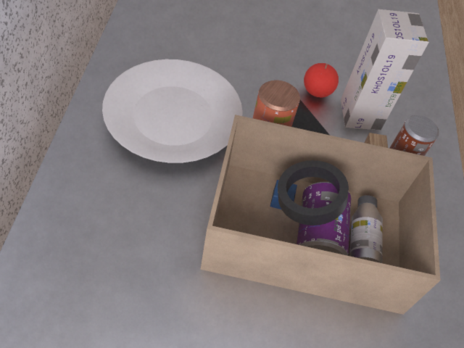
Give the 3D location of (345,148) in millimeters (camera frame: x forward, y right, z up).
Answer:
(771, 171, 38)

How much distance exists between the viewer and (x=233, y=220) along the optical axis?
79.4cm

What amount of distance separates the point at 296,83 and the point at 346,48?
164 millimetres

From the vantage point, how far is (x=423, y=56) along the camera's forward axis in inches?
42.75

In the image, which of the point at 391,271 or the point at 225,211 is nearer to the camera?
the point at 391,271

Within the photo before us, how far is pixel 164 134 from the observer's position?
2.872 feet

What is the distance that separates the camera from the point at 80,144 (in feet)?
2.78

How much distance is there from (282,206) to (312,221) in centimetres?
4.8

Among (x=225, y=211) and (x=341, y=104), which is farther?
(x=341, y=104)

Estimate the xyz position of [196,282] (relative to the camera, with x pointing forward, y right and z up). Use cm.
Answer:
(73.1, -5.1, -15.5)

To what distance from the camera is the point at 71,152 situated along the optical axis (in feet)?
2.74

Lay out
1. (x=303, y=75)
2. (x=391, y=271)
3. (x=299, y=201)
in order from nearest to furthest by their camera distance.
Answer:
(x=391, y=271), (x=299, y=201), (x=303, y=75)

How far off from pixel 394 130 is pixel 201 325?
1.683ft

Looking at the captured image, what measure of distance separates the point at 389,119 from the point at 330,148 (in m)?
0.25

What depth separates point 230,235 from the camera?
650mm

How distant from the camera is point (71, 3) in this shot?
1.16 meters

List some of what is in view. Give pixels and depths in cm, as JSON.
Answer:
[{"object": "bottle", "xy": [367, 230], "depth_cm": 75.7}]

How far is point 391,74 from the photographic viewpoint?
0.83m
